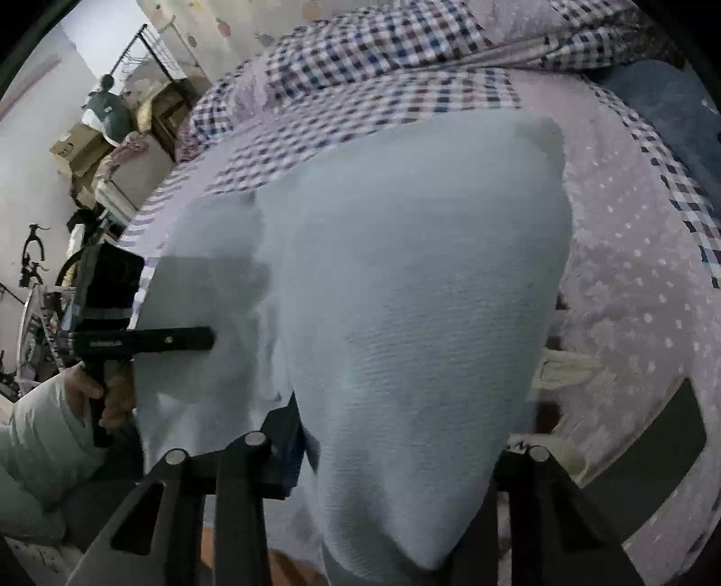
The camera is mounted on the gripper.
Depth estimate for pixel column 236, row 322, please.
Roughly 9.0 inches from the viewpoint.

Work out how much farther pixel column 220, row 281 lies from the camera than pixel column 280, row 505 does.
The gap is 2.3 inches.

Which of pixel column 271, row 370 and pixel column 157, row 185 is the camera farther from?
I'd go with pixel column 157, row 185.

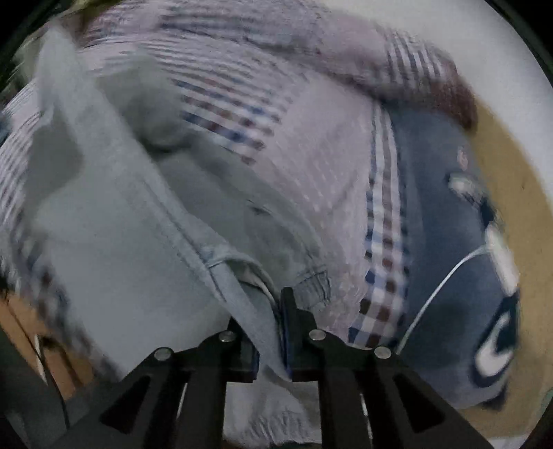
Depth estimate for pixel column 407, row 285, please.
Roughly 12.9 inches from the viewpoint.

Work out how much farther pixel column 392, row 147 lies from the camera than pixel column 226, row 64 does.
The gap is 3.5 inches.

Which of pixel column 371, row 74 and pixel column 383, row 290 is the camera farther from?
I'd go with pixel column 371, row 74.

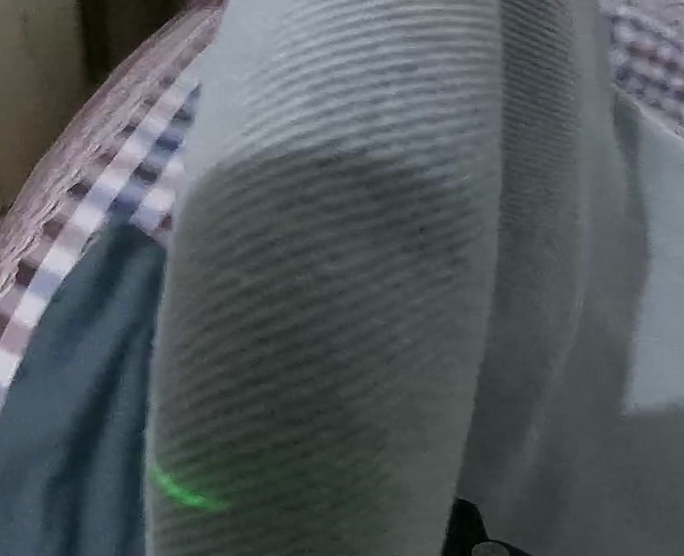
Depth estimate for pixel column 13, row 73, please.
Roughly 27.1 inches from the viewpoint.

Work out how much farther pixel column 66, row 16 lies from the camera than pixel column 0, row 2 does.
The gap is 7.6 inches.

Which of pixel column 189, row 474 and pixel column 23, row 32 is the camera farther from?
I'd go with pixel column 23, row 32.

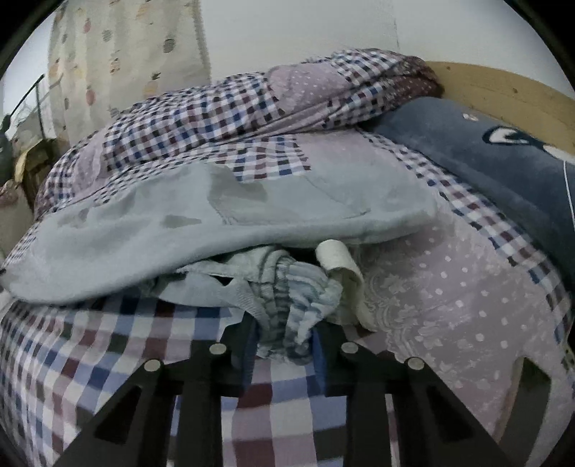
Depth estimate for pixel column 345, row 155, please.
Roughly 19.1 inches from the viewpoint.

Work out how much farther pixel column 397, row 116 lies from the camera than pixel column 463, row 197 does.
The gap is 11.7 inches.

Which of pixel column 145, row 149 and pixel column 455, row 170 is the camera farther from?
I'd go with pixel column 145, row 149.

